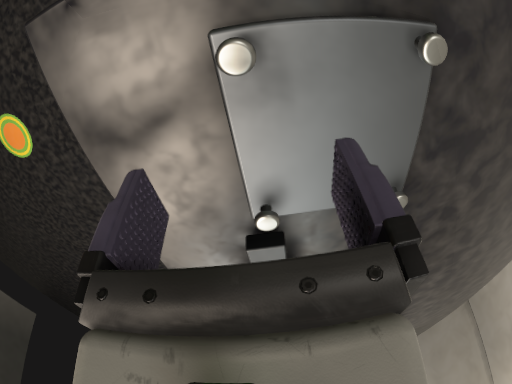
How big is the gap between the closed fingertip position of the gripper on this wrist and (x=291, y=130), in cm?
9.6

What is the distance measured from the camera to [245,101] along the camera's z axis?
0.187 meters

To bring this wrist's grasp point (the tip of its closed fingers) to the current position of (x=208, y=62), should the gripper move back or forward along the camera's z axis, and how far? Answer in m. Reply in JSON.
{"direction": "forward", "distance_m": 0.043}

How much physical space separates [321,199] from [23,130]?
1.829 metres

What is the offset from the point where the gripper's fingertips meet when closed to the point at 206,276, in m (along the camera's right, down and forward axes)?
(-0.006, 0.028, -0.065)

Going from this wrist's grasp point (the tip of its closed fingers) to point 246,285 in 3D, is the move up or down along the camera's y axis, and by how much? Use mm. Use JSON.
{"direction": "down", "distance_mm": 30}

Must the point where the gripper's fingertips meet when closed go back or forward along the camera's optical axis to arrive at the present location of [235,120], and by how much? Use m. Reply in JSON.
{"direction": "forward", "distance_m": 0.067}

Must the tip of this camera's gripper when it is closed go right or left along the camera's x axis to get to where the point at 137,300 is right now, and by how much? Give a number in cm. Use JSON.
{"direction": "left", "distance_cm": 2.6}

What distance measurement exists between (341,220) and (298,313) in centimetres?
7.6

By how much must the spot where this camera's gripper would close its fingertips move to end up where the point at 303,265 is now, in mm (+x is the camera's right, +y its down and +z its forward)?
(20, 25, -67)

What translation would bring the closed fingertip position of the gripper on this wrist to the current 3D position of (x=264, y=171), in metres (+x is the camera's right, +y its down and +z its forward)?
(0.015, -0.013, 0.106)

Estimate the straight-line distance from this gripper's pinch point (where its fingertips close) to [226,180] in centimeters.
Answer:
13.0

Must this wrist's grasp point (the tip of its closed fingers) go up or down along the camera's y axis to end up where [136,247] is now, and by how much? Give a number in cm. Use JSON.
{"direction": "down", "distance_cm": 3.0}

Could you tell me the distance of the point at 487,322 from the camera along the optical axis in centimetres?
230.1

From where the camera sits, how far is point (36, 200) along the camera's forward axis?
1571 millimetres

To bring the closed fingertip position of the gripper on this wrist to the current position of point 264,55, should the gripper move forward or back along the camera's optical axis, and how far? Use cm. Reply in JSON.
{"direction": "forward", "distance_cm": 3.1}

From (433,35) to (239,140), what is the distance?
17.6cm

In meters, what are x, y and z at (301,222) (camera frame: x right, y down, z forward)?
(0.056, 0.038, 0.312)

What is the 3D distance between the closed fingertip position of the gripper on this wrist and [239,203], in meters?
0.154

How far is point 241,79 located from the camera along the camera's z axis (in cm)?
17.4
